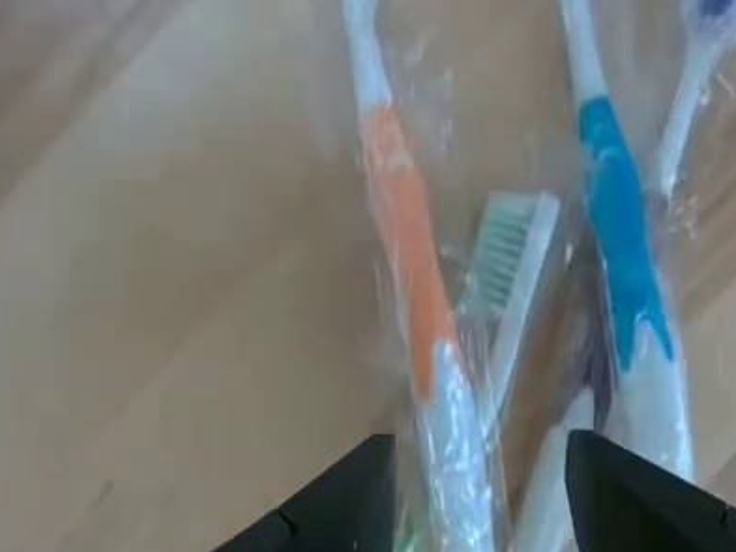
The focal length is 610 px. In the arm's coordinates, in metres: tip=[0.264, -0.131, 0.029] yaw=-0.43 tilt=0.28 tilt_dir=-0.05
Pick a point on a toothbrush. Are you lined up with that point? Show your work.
Toothbrush: at (452, 448)
Going straight down, the gripper lands at: (440, 391)
Error right in the picture ~ 0.004 m
Error up in the picture ~ -0.015 m
Picture right, in the arm's axes = (cos(yaw), sin(yaw)) = (cos(-0.43), sin(-0.43)) = (0.909, -0.417)
Picture up, in the arm's axes = (-sin(yaw), cos(yaw)) = (0.417, 0.909)
Move = error right * picture right + error up * picture up = 0.004 * (0.909, -0.417) + (-0.015) * (0.417, 0.909) = (-0.003, -0.015) m
Target = tip + move = (0.264, -0.131) + (-0.003, -0.015) = (0.261, -0.146) m
Distance to move = sqrt((-0.003)**2 + (-0.015)**2) = 0.015 m
Lined up (within 0.02 m)? 0.015 < 0.02, so yes
